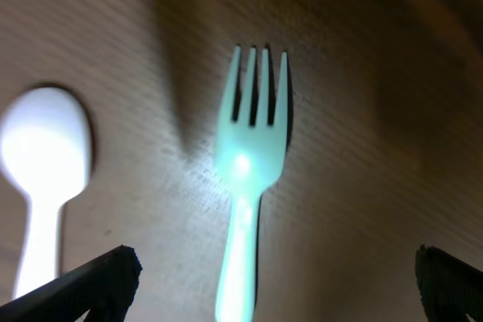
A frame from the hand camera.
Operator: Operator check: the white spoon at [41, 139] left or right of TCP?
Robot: left
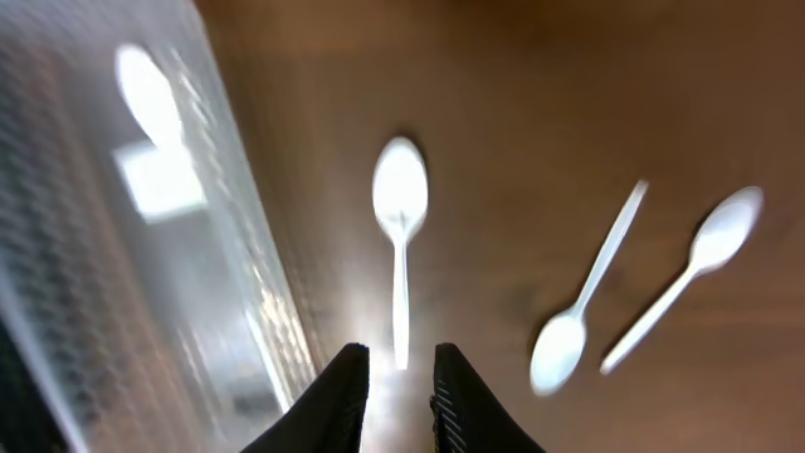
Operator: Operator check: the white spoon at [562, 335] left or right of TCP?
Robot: right
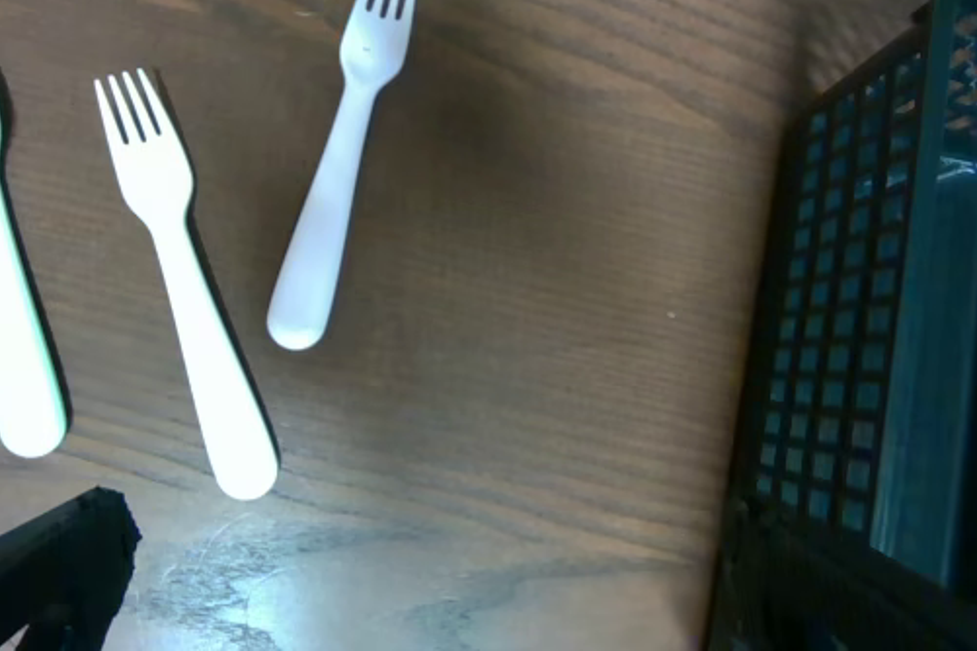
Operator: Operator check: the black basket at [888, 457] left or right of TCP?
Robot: right
